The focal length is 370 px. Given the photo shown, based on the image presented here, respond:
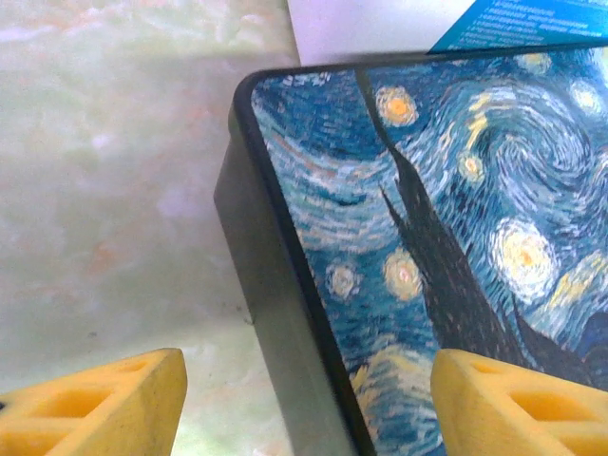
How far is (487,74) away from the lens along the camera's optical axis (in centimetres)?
16.4

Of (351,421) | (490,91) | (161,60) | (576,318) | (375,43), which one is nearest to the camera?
(351,421)

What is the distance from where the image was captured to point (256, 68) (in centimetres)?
22.9

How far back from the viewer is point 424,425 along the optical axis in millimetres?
108

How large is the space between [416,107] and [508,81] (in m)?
0.058

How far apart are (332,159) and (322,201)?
16mm

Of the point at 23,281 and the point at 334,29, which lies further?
the point at 334,29

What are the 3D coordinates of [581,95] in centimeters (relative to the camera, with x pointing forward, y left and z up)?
(18.4, -13.8, 6.6)

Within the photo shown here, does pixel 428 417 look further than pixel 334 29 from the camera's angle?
No

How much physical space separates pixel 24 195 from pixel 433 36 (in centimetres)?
20.6

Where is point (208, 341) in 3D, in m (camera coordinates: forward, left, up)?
(0.175, 0.045, -0.054)

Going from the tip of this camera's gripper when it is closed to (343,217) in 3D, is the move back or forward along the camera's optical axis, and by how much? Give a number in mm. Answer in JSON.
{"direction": "forward", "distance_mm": 24}

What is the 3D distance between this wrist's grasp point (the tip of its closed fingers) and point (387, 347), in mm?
29

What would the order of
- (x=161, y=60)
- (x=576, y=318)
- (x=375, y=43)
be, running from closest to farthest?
1. (x=576, y=318)
2. (x=375, y=43)
3. (x=161, y=60)

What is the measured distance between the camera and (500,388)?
0.228 feet

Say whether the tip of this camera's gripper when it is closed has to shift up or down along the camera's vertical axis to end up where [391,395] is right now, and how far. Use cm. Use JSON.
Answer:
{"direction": "down", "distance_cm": 1.9}

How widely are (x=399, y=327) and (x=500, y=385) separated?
4.5 cm

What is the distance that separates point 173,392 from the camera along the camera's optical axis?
3.39 inches

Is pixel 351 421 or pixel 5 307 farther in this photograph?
pixel 5 307

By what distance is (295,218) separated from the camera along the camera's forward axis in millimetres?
113

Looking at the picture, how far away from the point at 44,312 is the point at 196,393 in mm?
74

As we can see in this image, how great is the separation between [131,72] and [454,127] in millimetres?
169

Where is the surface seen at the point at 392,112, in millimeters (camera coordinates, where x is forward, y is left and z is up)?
(138, -33, 43)

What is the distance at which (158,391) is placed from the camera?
7.8 cm

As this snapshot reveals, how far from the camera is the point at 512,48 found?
0.176m

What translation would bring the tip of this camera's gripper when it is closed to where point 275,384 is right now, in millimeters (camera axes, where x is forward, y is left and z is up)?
(76, 14, -42)

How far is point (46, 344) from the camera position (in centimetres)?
15.4
